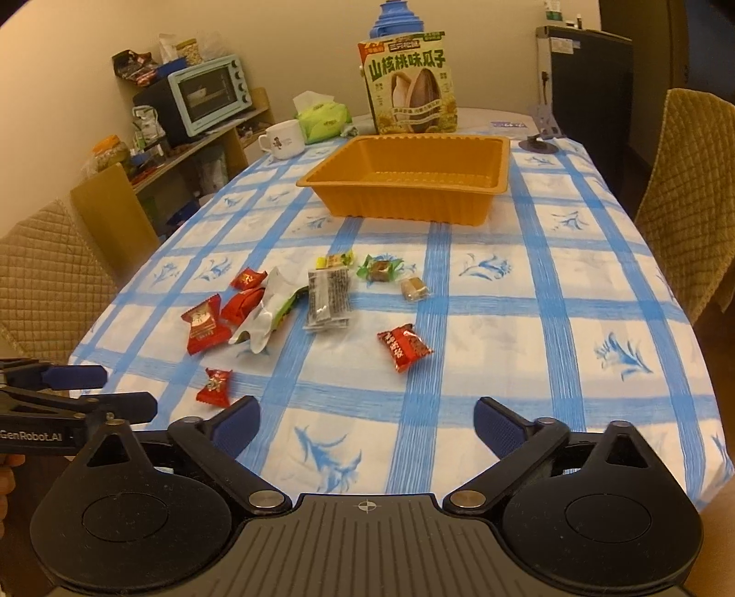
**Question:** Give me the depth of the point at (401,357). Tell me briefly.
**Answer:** I'd say 0.274 m.

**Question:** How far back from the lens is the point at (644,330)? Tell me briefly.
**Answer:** Around 0.251 m.

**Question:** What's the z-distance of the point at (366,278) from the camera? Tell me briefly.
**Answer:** Roughly 0.368 m.

